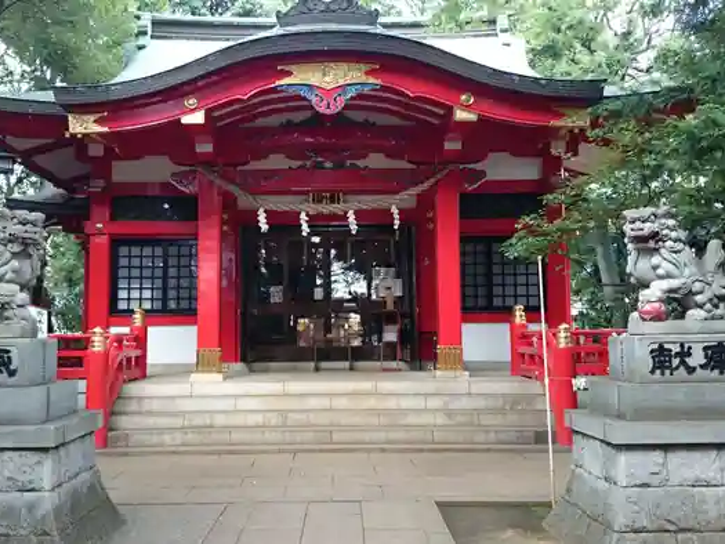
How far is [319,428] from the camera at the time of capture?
923 cm

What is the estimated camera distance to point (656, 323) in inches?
194

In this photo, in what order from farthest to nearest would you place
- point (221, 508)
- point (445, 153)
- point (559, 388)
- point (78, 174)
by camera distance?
point (78, 174), point (445, 153), point (559, 388), point (221, 508)

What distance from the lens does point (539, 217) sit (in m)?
9.81

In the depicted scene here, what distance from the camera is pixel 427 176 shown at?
11.3 meters

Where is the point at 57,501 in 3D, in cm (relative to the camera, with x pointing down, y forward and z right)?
(160, 459, -212)

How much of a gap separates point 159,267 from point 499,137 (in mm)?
6565

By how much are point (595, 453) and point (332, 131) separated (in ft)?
25.2

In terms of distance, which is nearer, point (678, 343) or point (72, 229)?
point (678, 343)

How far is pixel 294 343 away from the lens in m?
13.7

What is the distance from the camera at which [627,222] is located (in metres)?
5.20

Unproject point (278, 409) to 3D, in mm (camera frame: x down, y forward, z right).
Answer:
(1963, 9595, -1206)

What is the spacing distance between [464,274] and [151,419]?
6.40 metres

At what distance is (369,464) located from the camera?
798 centimetres

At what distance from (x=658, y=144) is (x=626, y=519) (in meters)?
3.41

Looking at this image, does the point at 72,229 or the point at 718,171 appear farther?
the point at 72,229

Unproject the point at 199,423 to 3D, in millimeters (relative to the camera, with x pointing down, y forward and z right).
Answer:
(2123, 9370, -2289)

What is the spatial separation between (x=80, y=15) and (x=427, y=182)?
32.4 ft

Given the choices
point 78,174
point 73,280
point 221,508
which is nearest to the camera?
point 221,508

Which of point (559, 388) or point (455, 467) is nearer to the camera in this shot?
point (455, 467)

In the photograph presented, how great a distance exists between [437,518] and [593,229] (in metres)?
4.04

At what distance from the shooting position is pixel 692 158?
5.76 metres

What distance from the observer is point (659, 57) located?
7.43 meters
